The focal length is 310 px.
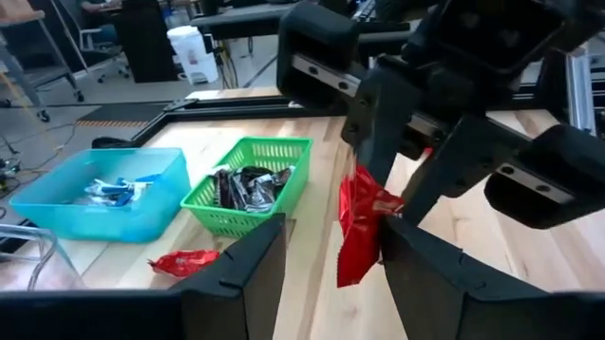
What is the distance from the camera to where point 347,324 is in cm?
25.8

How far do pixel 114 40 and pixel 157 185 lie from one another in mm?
4799

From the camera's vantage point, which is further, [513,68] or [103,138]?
[103,138]

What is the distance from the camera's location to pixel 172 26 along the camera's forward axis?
13.068ft

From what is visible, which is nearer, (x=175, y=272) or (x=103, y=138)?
(x=175, y=272)

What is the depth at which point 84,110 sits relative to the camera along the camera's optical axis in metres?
3.552

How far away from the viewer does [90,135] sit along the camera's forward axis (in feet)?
9.801

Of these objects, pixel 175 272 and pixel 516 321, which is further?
pixel 175 272

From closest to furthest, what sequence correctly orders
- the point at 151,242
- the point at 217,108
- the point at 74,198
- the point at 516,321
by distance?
the point at 516,321 → the point at 151,242 → the point at 74,198 → the point at 217,108

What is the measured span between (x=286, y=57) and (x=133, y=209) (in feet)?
0.859

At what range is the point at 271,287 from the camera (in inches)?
3.08

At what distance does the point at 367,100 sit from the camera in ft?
0.529

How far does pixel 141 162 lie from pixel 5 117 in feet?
14.900

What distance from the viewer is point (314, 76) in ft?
0.608

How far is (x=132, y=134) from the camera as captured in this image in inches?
23.74

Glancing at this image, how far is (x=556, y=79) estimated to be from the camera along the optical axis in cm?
47.3

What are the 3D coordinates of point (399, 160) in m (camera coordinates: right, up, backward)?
(0.139, 0.013, -0.441)

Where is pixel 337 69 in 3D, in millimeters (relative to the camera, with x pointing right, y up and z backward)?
(21, 59, -181)

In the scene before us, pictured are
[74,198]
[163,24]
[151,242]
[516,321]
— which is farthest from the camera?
[163,24]

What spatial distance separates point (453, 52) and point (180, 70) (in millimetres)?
4373

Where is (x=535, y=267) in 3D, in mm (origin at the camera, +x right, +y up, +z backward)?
(212, -89, -275)

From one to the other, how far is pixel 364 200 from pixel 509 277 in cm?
5.0

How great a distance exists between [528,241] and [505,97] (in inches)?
8.51
